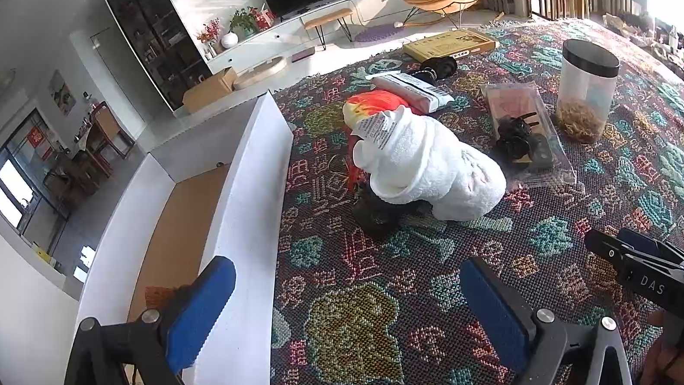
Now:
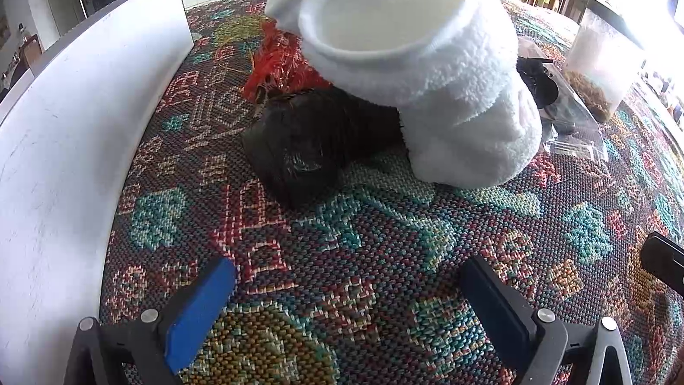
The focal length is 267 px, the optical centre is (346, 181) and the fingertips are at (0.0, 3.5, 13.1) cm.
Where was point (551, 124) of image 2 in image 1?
[528, 167]
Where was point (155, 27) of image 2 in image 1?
[271, 135]
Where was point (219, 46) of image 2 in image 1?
[314, 138]
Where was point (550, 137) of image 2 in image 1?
[525, 178]
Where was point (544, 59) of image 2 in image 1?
[529, 113]
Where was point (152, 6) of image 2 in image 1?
[265, 123]
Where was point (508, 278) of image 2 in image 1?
[486, 266]
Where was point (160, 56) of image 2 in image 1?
[278, 153]
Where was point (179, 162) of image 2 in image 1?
[313, 222]
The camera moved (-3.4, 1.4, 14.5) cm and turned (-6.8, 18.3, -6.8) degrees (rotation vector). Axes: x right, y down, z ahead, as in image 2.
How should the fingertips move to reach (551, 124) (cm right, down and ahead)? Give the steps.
Match in image 1: (528, 167)
Lens distortion: too large to triangulate
Estimated depth ≈ 15.2 cm
Right of the camera ≈ 15.2 cm
Down from the camera ≈ -4.2 cm
From the fingertips = (right, down, depth) − fingertips = (15.2, -4.2, 15.2) − (0.0, 3.5, 13.1) = (15.2, -7.7, 2.1) cm
Between the fingers? no
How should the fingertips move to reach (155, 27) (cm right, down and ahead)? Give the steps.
Match in image 1: (271, 135)
Lens distortion: too large to triangulate
Estimated depth ≈ 16.3 cm
Right of the camera ≈ -17.1 cm
Down from the camera ≈ -13.8 cm
From the fingertips = (right, down, depth) − fingertips = (-17.1, -13.8, 16.3) − (0.0, 3.5, 13.1) = (-17.1, -17.3, 3.2) cm
Between the fingers? no
